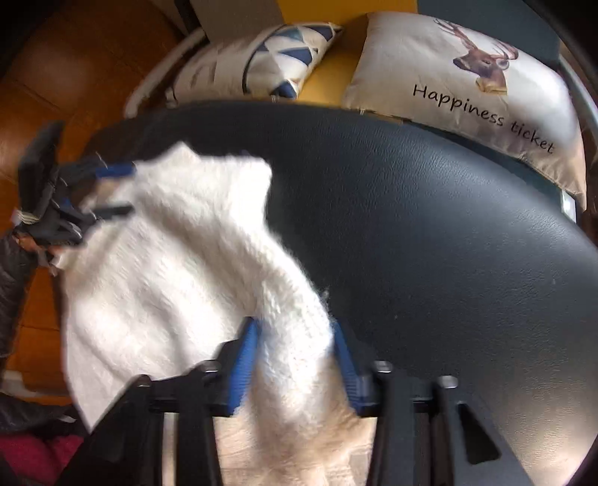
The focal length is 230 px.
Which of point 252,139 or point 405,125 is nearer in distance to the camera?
point 405,125

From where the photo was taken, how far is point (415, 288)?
11.4 centimetres

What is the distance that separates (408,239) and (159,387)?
0.141 metres

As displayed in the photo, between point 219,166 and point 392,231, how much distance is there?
134 millimetres

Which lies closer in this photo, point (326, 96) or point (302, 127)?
point (302, 127)

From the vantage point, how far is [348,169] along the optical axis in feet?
0.465

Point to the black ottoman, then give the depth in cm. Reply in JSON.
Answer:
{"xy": [429, 224], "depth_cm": 11.7}

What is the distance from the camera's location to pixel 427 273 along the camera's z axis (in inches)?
4.45

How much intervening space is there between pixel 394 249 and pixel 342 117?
11.2 cm

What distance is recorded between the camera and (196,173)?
169 millimetres

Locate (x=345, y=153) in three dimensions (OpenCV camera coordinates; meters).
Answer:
(0.035, -0.074, 0.145)

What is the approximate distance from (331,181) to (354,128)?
0.164 feet

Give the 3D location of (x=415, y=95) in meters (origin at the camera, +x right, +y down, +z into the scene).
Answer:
(0.198, -0.273, 0.270)

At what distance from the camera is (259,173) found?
0.153 meters

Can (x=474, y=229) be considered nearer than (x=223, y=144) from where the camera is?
Yes

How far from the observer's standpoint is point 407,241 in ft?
0.395

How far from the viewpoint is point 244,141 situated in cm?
18.1

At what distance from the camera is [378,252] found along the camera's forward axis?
125 millimetres
